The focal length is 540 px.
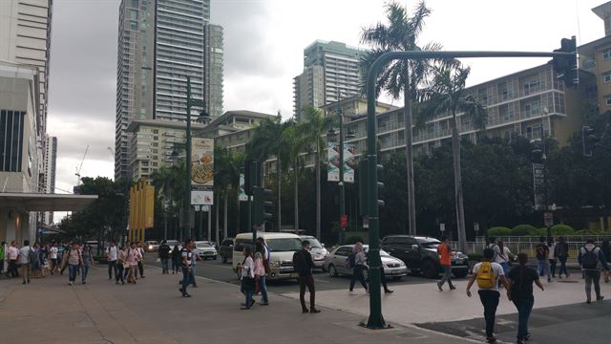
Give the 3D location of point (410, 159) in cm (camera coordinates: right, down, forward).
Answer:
(637, -78, 3247)

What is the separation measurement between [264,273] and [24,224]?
30571 mm

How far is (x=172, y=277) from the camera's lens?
24.5 meters

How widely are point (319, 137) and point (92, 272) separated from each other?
25.2m

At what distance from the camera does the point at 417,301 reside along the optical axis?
14.9 m

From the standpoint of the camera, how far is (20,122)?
35.1 meters

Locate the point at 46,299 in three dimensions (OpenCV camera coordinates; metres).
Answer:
(-7.79, 3.83, 16.16)

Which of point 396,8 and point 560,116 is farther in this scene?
point 560,116

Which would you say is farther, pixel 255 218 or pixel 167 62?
pixel 167 62

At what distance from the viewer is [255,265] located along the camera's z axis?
14.3 meters

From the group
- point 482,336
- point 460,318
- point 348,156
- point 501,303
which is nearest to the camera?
point 482,336

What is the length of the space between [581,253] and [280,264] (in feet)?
32.7

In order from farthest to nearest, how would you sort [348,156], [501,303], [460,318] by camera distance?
1. [348,156]
2. [501,303]
3. [460,318]

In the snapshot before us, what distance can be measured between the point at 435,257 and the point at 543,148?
923 inches

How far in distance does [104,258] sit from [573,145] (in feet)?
129

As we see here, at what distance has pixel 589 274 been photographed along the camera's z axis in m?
14.2

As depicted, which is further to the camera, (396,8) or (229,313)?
(396,8)

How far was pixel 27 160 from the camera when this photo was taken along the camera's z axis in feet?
119

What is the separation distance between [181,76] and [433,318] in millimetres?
27041

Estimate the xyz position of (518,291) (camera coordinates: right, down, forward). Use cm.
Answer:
(361, 203, 909)

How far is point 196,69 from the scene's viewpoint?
42.8 meters

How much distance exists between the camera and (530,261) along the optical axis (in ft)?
105

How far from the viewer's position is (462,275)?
74.3 ft
